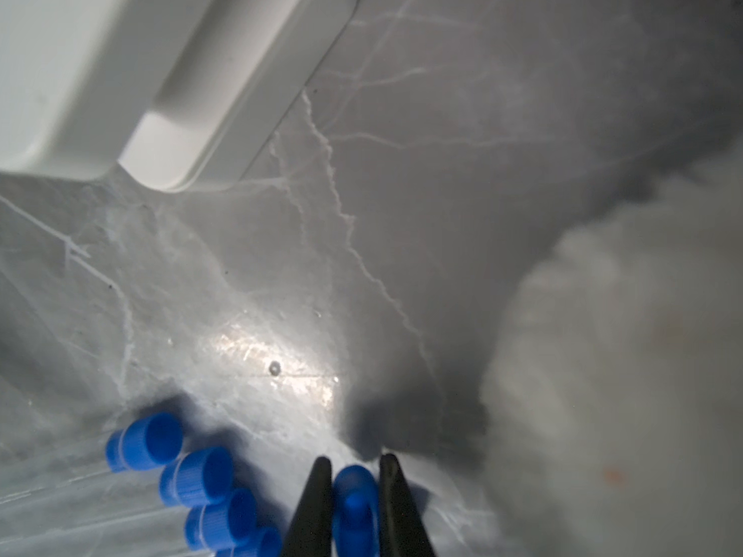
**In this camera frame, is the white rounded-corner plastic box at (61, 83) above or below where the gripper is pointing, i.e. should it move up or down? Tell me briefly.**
Up.

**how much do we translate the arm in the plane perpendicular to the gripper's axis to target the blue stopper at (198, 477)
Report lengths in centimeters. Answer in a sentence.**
4.6 cm to the left and 0.7 cm down should do it.

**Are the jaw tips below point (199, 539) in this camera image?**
No.

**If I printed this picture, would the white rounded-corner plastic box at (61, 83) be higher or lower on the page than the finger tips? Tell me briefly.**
The white rounded-corner plastic box at (61, 83) is higher in the picture.

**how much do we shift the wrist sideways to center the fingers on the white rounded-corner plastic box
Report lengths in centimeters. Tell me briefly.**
3.6 cm to the left, more or less.

